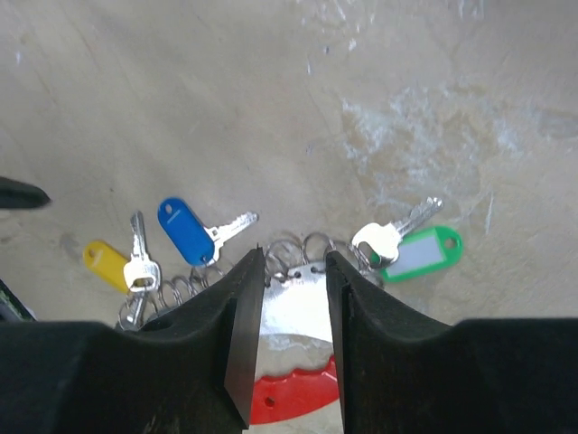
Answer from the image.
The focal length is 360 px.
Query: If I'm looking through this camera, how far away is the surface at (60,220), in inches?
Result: 9.9 inches
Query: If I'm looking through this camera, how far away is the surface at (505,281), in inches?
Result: 7.2 inches
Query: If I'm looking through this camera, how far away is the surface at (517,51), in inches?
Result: 6.7 inches
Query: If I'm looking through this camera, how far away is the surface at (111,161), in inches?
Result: 9.2 inches
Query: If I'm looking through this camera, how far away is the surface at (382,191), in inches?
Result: 7.6 inches
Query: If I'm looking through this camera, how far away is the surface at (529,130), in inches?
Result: 6.8 inches
